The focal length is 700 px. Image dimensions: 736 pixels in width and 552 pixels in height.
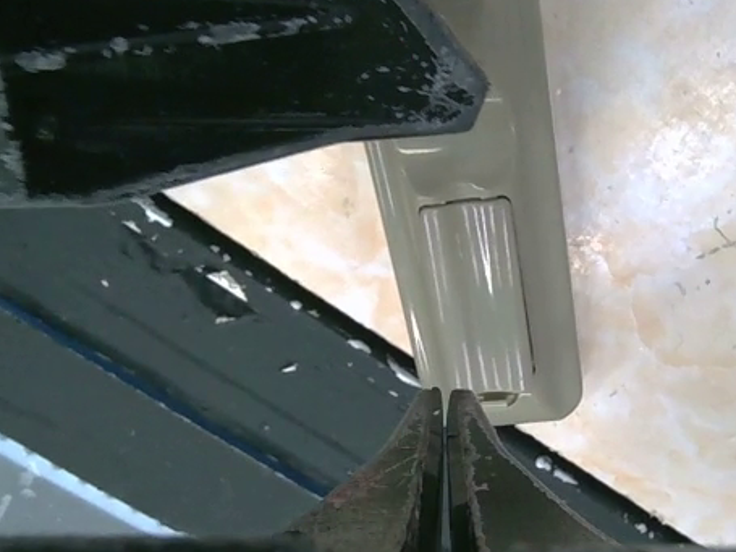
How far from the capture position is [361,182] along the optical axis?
206 mm

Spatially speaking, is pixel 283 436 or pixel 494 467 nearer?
pixel 494 467

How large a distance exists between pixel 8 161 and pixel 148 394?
167mm

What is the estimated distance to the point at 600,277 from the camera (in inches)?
7.98

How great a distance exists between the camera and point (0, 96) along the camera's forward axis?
0.09 metres

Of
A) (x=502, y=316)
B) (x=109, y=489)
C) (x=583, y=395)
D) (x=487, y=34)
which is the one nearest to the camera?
(x=487, y=34)

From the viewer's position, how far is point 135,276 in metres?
0.24

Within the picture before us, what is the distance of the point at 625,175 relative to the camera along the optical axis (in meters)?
0.19

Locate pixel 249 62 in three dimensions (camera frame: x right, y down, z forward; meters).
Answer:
(-0.018, -0.033, 0.112)

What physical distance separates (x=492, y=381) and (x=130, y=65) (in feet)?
0.43

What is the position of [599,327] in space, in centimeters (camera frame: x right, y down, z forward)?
(7.2, 1.6, 21.0)

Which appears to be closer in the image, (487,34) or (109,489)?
(487,34)

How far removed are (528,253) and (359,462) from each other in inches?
4.31

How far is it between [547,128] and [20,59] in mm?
119

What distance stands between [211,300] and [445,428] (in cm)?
13.3

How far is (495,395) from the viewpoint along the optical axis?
204 mm

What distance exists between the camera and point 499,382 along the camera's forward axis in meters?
0.20

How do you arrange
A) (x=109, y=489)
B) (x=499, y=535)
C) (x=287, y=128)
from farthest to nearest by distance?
1. (x=109, y=489)
2. (x=287, y=128)
3. (x=499, y=535)

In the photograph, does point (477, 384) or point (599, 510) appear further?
point (599, 510)

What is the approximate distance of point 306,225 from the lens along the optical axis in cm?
21.7

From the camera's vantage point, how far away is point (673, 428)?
220mm

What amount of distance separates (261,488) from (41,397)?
8.2cm

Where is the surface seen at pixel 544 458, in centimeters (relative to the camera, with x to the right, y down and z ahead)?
(6.2, 6.4, 23.6)
